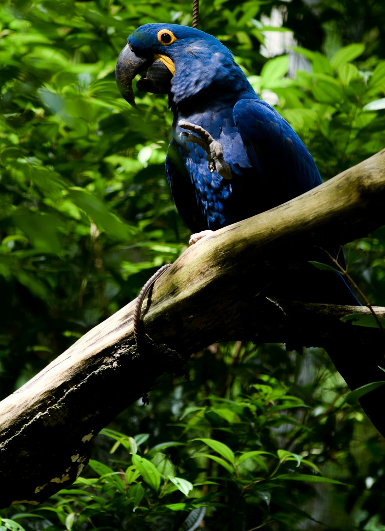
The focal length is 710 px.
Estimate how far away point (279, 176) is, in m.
0.877
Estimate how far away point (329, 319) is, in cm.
79.7
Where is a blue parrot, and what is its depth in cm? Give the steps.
Pixel: (223, 143)
Edge pixels: (147, 24), (330, 302)
Size in pixels = √((330 - 147)² + (302 - 24)²) = 333 px
Real size ≈ 42.9 cm
Distance from the camera = focal length × real size / size in pixels = 710 × 42.9 / 333 = 91.5 cm
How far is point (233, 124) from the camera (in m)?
0.903
